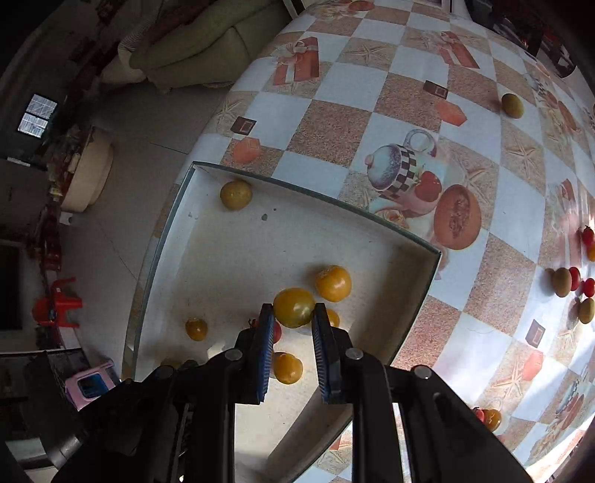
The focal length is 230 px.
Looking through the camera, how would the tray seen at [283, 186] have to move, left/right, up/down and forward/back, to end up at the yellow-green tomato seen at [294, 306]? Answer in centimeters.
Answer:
0.7 right, 7.3 down, 4.7 back
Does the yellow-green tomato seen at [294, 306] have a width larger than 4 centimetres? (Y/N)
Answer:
N
